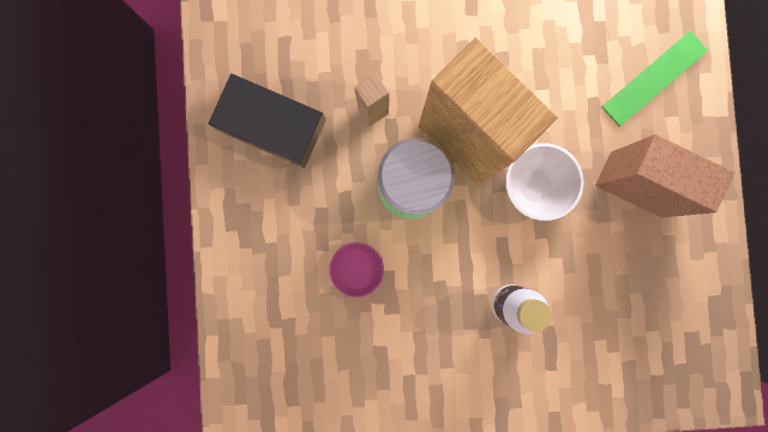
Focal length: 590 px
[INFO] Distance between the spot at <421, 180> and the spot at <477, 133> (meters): 0.081
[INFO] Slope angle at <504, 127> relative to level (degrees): 0
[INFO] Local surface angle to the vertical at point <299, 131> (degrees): 90
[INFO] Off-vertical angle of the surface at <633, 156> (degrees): 0
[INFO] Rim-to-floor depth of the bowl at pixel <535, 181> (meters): 0.040
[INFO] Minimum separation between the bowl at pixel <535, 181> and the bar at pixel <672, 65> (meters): 0.082
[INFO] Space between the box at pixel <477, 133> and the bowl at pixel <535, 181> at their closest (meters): 0.005
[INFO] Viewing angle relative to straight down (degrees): 3
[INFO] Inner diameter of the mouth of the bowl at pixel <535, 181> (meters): 0.076
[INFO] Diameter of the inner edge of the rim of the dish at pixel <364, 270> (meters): 0.057
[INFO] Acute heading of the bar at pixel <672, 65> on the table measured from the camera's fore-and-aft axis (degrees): 48
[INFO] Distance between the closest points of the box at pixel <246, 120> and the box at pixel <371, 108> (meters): 0.038
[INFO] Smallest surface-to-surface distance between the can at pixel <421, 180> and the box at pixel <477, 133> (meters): 0.017
